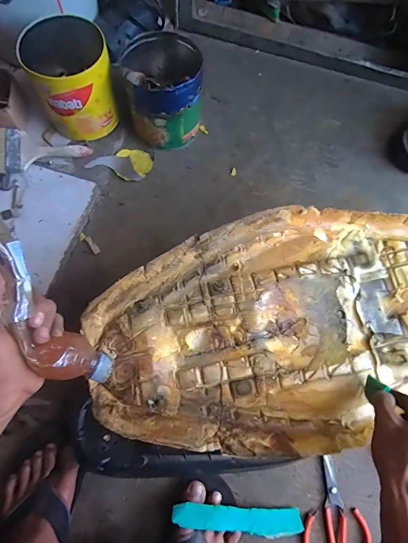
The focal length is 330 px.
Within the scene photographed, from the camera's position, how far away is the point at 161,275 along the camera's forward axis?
1.555ft

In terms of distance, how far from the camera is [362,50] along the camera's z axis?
2.598ft

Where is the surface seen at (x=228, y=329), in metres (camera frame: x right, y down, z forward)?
(0.036, 0.083, 0.471)

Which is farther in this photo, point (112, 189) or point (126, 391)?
point (112, 189)

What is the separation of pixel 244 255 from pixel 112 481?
1.374 ft

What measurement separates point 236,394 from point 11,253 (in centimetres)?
32.3

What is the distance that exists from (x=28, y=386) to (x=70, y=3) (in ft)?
2.466

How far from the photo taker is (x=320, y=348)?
1.563 feet

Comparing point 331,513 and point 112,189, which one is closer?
point 331,513

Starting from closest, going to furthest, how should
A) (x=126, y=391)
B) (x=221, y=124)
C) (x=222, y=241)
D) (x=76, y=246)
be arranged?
(x=126, y=391)
(x=222, y=241)
(x=76, y=246)
(x=221, y=124)

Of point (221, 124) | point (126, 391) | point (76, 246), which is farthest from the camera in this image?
point (221, 124)

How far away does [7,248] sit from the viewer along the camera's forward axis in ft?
0.995

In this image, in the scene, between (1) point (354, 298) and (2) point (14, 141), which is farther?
(2) point (14, 141)

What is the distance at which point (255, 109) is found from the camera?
0.757 metres

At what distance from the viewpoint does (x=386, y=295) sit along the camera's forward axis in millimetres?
524

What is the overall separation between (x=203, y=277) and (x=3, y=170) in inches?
17.95

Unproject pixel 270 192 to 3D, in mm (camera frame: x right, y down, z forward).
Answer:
(141, -167, 694)

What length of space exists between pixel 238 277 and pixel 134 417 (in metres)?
0.238

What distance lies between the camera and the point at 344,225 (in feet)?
1.773

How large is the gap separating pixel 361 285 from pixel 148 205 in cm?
42.0

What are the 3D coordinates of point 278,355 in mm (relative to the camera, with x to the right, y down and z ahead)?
(105, 119, 466)

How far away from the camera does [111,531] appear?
49.2 cm

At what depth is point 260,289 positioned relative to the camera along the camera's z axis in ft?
1.600
